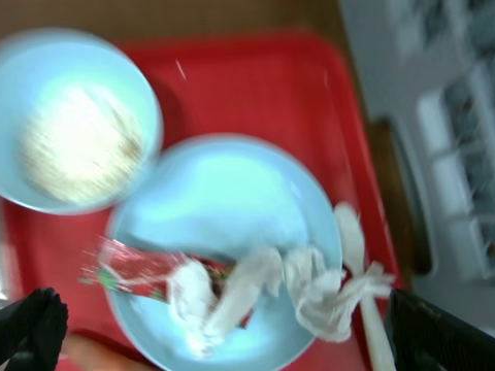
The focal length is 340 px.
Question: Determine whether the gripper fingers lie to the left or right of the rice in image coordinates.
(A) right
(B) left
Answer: A

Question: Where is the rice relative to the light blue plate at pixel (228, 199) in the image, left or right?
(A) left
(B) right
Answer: A

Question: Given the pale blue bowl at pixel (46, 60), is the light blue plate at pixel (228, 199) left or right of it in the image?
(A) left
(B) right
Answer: B

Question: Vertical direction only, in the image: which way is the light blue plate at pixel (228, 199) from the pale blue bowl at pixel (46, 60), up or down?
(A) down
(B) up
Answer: A

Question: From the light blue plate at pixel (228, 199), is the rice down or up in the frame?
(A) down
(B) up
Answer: B

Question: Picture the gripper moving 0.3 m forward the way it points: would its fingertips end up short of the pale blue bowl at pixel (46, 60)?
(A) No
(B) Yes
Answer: A

